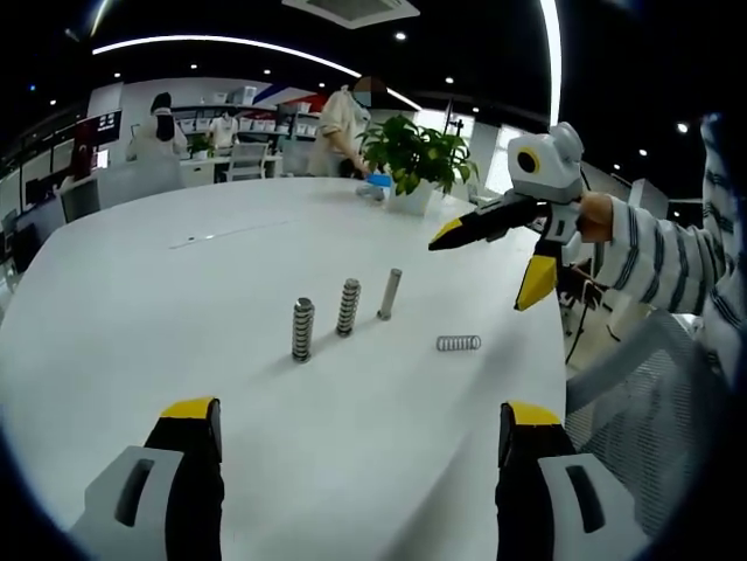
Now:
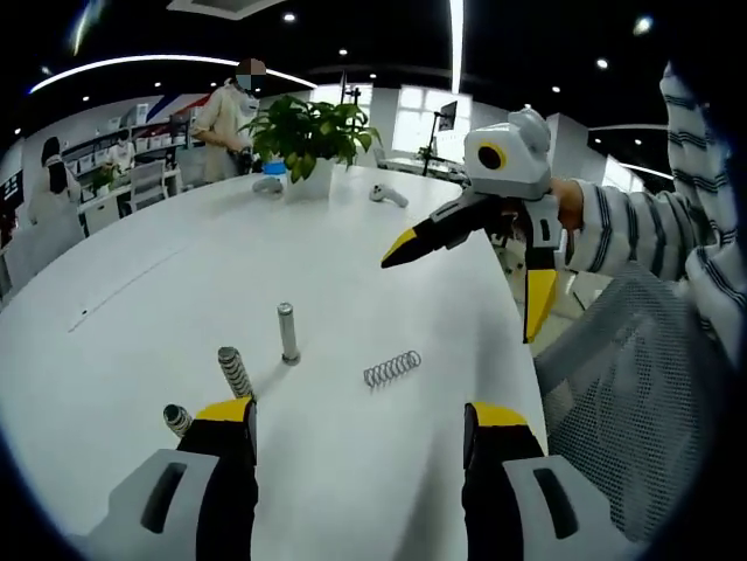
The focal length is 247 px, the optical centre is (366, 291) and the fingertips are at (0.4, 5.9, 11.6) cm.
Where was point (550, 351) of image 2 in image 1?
[581, 375]
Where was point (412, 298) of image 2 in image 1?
[482, 302]
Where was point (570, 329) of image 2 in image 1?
[599, 357]
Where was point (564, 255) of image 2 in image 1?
[592, 267]
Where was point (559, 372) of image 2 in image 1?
[586, 395]
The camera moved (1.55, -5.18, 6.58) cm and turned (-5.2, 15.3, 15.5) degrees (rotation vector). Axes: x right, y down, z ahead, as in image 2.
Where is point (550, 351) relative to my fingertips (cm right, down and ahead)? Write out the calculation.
In image 1: (581, 375)
Lens distortion: too large to triangulate
Depth by eye ≈ 21.6 cm
Right of the camera ≈ 20.7 cm
Down from the camera ≈ 6.8 cm
Offset = (right, down, depth) - fingertips = (20.7, 6.8, 21.6) - (0.4, 5.9, 11.6) = (20.3, 0.9, 10.0) cm
Between the fingers? no
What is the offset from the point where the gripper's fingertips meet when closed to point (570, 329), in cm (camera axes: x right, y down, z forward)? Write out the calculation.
In image 1: (599, 357)
Lens distortion: too large to triangulate
Depth by eye ≈ 20.1 cm
Right of the camera ≈ 22.3 cm
Down from the camera ≈ 4.2 cm
Offset = (right, down, depth) - fingertips = (22.3, 4.2, 20.1) - (0.4, 5.9, 11.6) = (21.9, -1.7, 8.5) cm
Between the fingers? no
